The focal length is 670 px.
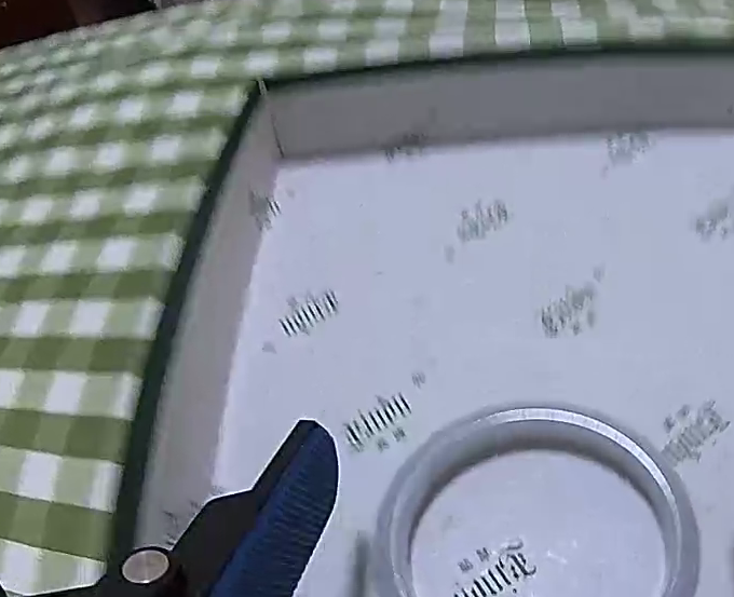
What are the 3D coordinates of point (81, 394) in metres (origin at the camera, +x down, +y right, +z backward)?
(0.029, -0.089, -0.190)

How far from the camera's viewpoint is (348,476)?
15.5cm

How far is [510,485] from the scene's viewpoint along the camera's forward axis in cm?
14.4

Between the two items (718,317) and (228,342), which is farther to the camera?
(228,342)

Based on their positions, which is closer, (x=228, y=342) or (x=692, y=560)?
(x=692, y=560)

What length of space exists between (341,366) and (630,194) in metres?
0.10

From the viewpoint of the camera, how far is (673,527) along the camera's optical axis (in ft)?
0.42

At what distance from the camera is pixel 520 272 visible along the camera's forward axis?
18.3cm

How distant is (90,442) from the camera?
17.8 centimetres

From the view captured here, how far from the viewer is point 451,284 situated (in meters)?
0.18

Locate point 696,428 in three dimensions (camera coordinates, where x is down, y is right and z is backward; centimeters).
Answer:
(3.2, 7.6, -14.1)

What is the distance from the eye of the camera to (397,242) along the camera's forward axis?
0.20 m

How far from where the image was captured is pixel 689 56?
190 millimetres

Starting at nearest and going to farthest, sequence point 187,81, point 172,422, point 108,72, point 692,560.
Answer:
point 692,560 → point 172,422 → point 187,81 → point 108,72

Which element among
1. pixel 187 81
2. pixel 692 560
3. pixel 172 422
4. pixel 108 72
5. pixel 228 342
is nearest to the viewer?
pixel 692 560

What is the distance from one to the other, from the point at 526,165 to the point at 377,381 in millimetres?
91

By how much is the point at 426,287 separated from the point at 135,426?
0.09 m

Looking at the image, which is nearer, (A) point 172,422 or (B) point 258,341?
(A) point 172,422

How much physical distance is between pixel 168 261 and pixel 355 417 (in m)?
0.09

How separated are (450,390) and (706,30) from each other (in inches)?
7.91

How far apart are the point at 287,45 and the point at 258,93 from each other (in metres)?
0.10

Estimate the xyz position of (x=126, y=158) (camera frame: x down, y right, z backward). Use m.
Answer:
(-0.056, -0.104, -0.265)

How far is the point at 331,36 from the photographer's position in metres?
0.30
